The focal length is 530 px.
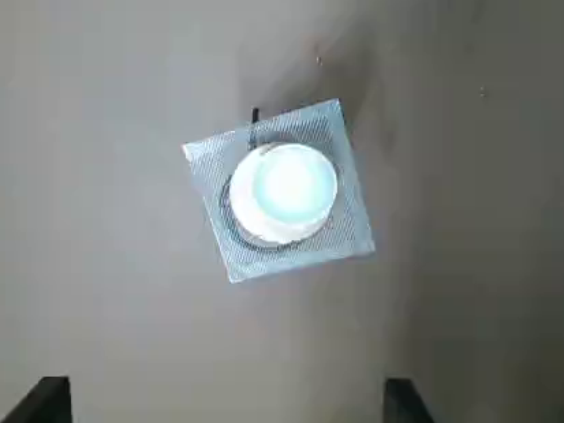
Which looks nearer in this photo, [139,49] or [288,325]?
[139,49]

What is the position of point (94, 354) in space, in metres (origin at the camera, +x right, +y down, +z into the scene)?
(-0.228, 0.174, 0.634)

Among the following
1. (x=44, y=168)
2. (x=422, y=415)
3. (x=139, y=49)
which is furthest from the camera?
(x=44, y=168)

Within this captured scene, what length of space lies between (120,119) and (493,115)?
37.8cm

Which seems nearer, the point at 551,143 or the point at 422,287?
the point at 551,143

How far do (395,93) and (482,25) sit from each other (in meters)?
0.101

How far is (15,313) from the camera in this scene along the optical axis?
61.9 cm

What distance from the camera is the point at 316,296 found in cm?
60.3

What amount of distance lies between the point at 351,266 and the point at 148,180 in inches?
9.49

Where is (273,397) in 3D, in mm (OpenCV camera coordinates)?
(-11, 229, 647)

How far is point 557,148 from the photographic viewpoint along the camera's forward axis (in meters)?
0.544

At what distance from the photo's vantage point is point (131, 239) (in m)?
0.586

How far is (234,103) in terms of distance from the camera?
53.6cm

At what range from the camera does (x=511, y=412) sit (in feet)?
2.119

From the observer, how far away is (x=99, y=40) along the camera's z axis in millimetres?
519

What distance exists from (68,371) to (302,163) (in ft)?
1.431

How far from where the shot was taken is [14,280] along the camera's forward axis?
60.5 cm

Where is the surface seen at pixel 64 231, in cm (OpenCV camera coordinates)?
(-24.4, 2.2, 58.5)

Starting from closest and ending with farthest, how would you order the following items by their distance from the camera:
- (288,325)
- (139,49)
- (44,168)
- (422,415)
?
(422,415) < (139,49) < (44,168) < (288,325)

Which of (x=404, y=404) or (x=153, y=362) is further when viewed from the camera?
(x=153, y=362)

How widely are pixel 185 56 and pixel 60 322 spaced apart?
347mm

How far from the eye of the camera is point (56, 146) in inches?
21.82

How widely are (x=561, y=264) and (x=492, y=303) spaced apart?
0.276ft
